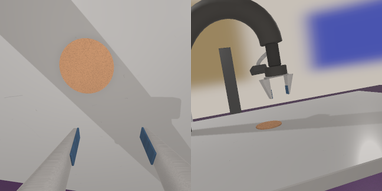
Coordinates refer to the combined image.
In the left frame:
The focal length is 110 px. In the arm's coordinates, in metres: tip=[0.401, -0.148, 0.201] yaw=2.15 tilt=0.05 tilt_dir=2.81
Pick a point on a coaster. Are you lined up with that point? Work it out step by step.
Coaster: at (86, 65)
Spot straight below the gripper: (104, 94)
Offset right in the image: about -0.032 m
Offset up in the image: about 0.059 m
Image right, in the arm's axes = (cos(yaw), sin(yaw)) = (cos(2.15), sin(2.15)) = (-0.547, 0.837)
Image up, in the arm's axes = (-sin(yaw), cos(yaw)) = (-0.837, -0.547)
Move = offset right * image right + offset up * image up = -0.032 * (-0.547, 0.837) + 0.059 * (-0.837, -0.547) = (-0.032, -0.059) m
New position = tip + move = (0.401, -0.148) + (-0.032, -0.059) = (0.369, -0.207) m
Distance to move = sqrt((-0.032)^2 + (-0.059)^2) = 0.067 m
Lined up (within 0.02 m)? 0.067 >= 0.02, so no
